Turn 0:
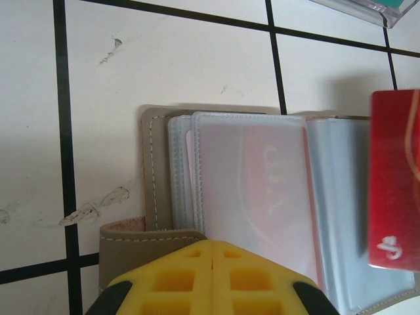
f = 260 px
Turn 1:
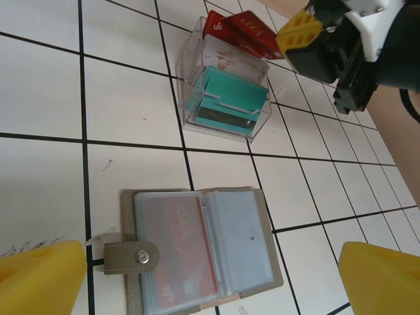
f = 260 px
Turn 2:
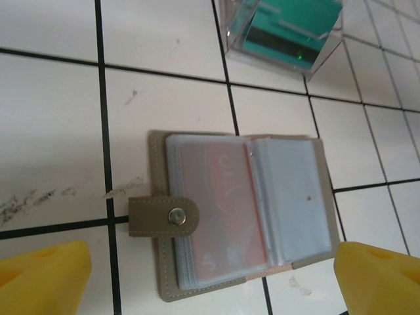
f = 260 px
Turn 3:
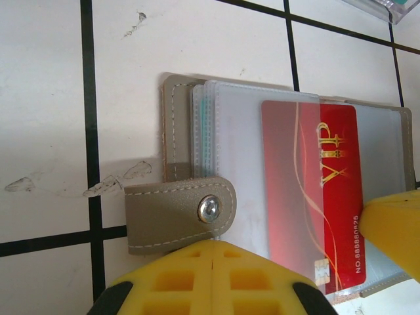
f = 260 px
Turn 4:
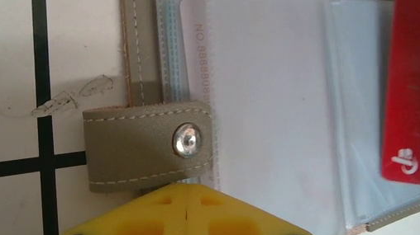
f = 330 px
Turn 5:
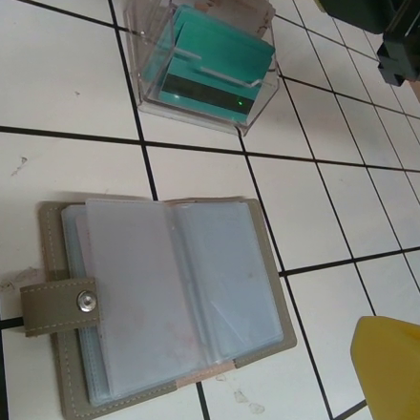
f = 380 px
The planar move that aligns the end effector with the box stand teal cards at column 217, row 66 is 0.036m to the right and 0.036m up.
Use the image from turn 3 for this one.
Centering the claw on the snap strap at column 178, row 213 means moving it 0.011m to the left and 0.020m up.
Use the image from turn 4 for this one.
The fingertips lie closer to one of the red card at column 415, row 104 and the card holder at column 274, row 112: the card holder.
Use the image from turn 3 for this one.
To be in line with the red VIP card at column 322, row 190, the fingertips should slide 0.049m to the right.
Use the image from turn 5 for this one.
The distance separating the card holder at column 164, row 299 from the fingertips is 0.110m.
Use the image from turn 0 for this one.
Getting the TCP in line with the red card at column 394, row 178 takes 0.084m to the right and 0.012m up.
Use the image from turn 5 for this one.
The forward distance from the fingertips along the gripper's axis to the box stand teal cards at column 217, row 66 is 0.210m.
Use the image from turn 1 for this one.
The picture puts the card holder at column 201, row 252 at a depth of 0.225m.
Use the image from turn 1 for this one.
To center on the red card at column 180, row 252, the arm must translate left.
